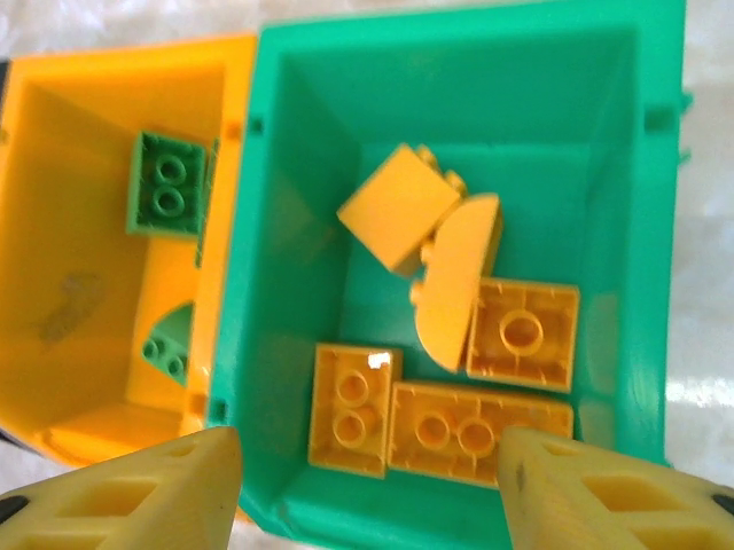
Distance of the spot at pixel (x=298, y=79) from the lens (centimeters)?
15.3 centimetres.
How much more distant than the spot at pixel (x=556, y=504) is the spot at pixel (x=493, y=455) (centimeters)?
9.7 centimetres.
How far away does the spot at pixel (x=294, y=453) sit from the point where this was shot (centimeters)?
17.2 centimetres.
distance from camera to the spot at pixel (x=376, y=313) (centimeters)?
20.2 centimetres.
